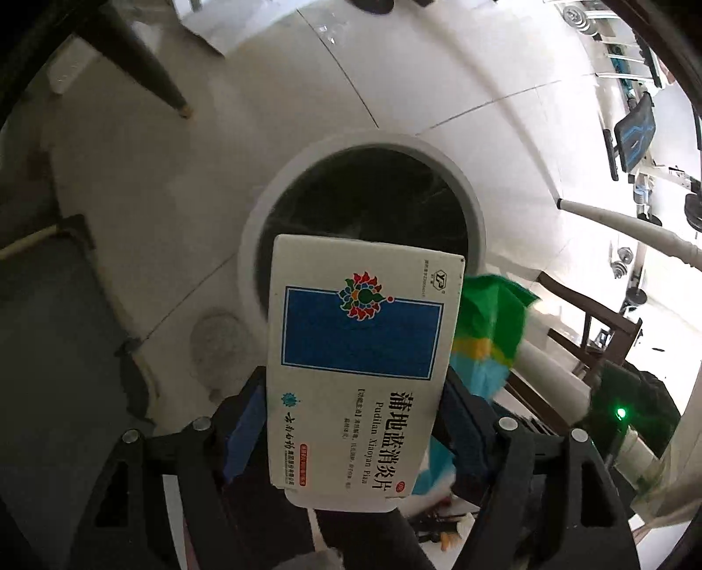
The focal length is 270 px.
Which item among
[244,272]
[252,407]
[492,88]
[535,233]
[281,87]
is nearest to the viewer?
[252,407]

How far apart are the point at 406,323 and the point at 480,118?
0.641 metres

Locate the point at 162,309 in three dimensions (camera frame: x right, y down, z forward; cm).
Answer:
(-36.9, 2.4, 42.1)

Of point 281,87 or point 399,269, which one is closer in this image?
point 399,269

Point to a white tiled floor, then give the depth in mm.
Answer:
[154, 197], 341 mm

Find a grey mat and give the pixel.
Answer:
[44, 351]

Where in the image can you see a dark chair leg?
(145, 66)

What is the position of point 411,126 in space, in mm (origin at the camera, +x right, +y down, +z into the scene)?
(116, -341, 444)

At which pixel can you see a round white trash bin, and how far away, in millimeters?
(474, 211), 241 millimeters

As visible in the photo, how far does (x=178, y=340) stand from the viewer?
1.490 ft

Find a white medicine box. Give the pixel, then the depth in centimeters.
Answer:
(360,368), 10.0 centimeters

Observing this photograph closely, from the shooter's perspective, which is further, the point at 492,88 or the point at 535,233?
the point at 535,233

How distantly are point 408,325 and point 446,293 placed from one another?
1.9 centimetres

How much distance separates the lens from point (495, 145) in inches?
20.40

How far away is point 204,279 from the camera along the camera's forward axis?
1.419ft

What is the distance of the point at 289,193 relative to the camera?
199 millimetres

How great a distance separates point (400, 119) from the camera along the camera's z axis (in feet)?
1.419

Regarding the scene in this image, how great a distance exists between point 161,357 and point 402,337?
565 millimetres

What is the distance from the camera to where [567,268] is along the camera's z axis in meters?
0.832

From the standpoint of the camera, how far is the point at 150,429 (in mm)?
354

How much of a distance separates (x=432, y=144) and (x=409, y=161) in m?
0.325

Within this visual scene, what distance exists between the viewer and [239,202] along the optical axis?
0.404 metres
